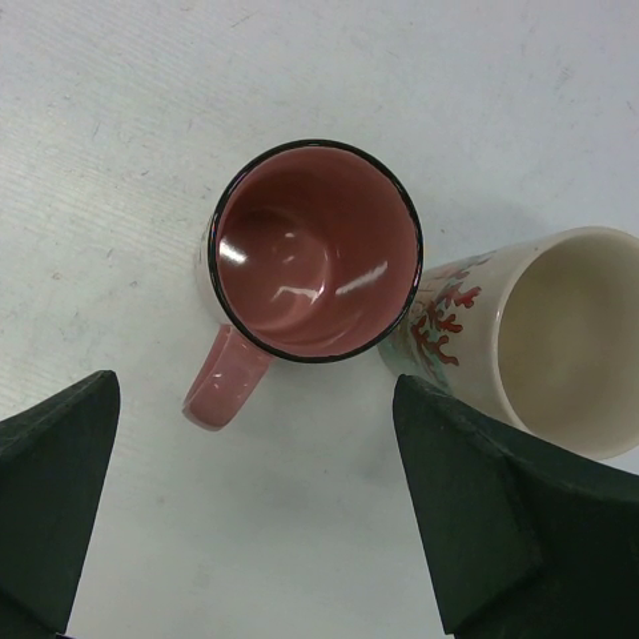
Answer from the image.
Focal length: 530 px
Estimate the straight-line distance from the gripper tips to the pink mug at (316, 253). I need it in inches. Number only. 6.9
